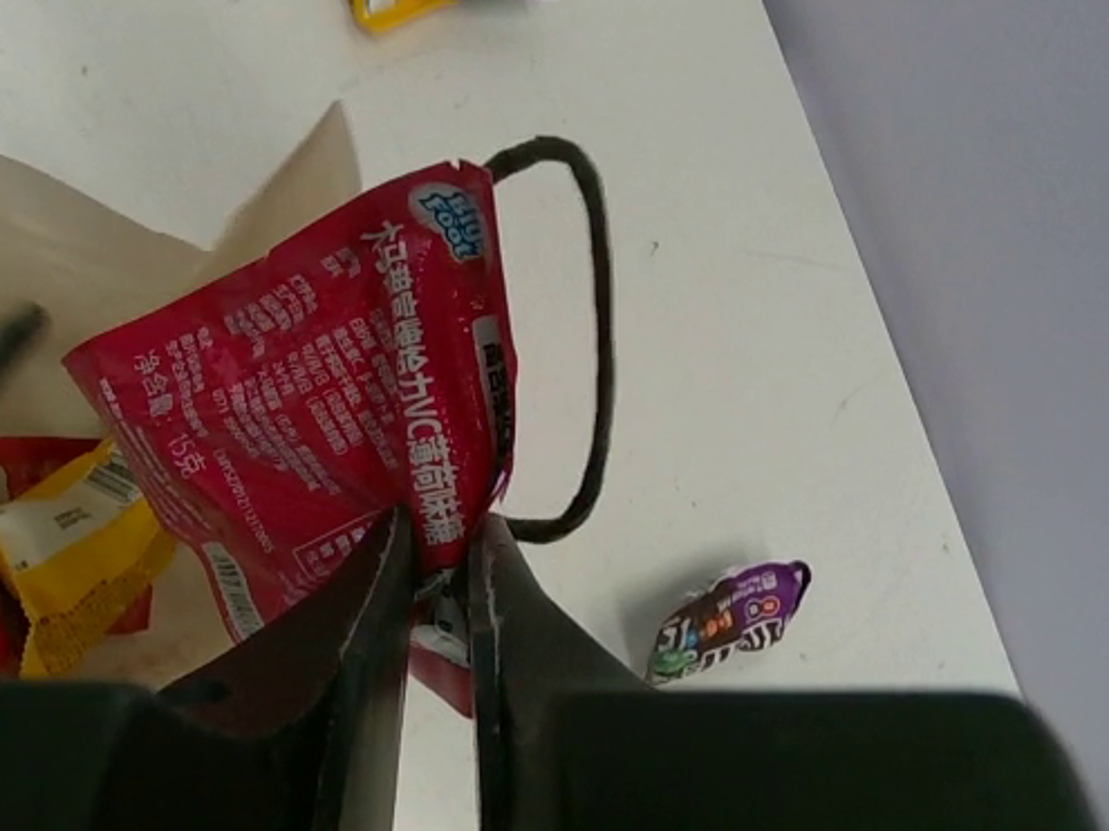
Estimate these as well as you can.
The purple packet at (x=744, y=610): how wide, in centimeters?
To grasp the purple packet at (x=744, y=610), the gripper must open about 3.8 cm.
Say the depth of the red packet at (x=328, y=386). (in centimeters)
From where the picture was taken, the red packet at (x=328, y=386) is about 13.9 cm away.
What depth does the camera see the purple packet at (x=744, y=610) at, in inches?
In camera coordinates, the purple packet at (x=744, y=610) has a depth of 18.9 in.
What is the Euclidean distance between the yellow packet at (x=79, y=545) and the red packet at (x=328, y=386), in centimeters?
The vector from the yellow packet at (x=79, y=545) to the red packet at (x=328, y=386) has a length of 18.7 cm.
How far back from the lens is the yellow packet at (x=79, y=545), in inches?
From the viewpoint of this photo, the yellow packet at (x=79, y=545) is 11.2 in away.
